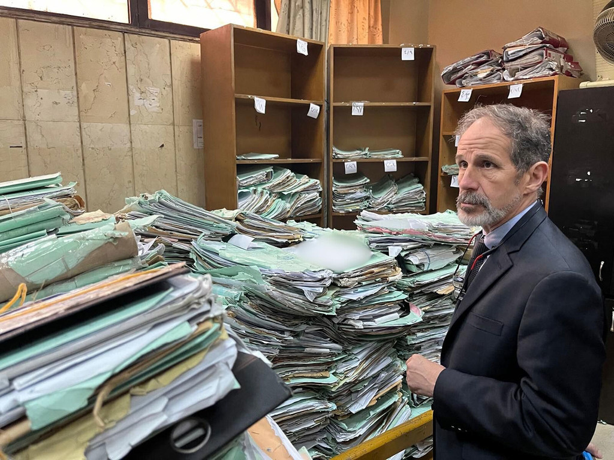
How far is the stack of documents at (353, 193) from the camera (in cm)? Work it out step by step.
Edges: (351, 175), (351, 212)
Physical span ≈ 29.1 cm
Span in pixels = 212 - 175 = 37 px
Focal length ≈ 440 px
Distance = focal length × physical span / span in pixels = 440 × 29.1 / 37 = 346.1 cm
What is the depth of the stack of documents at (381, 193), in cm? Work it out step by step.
Edges: (393, 178), (369, 208)
Physical span ≈ 30.1 cm
Span in pixels = √((393 - 369)² + (208 - 178)²) = 38 px
Distance = focal length × physical span / span in pixels = 440 × 30.1 / 38 = 348.5 cm
